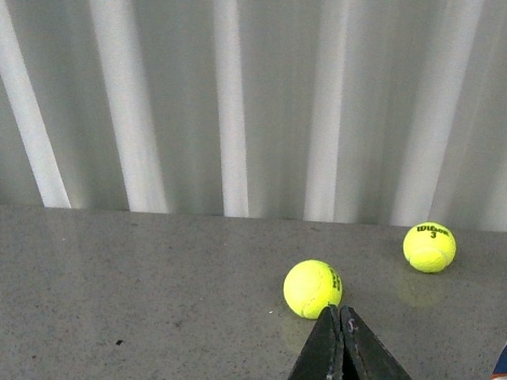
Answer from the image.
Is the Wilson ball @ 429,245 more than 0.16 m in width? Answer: no
